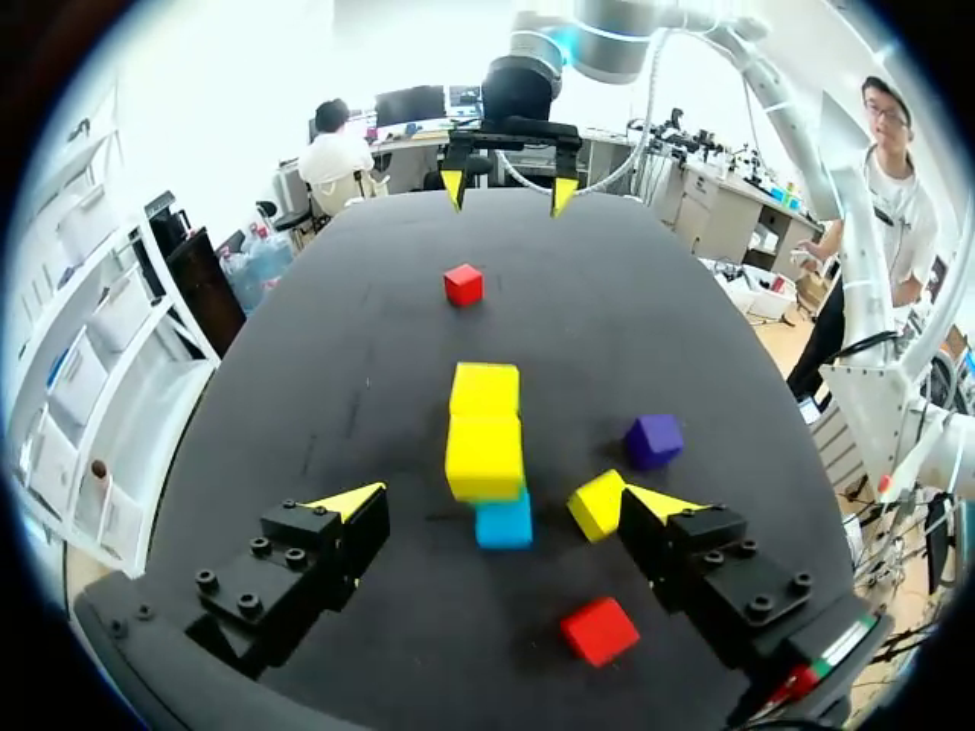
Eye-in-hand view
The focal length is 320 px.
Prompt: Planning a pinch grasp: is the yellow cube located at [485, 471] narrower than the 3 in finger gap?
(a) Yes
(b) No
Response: (a) Yes

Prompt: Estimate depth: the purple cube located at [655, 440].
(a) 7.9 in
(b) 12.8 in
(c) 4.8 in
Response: (a) 7.9 in

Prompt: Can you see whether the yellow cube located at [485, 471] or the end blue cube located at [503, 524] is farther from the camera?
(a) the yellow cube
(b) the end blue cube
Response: (b) the end blue cube

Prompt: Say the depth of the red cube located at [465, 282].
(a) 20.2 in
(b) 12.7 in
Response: (b) 12.7 in

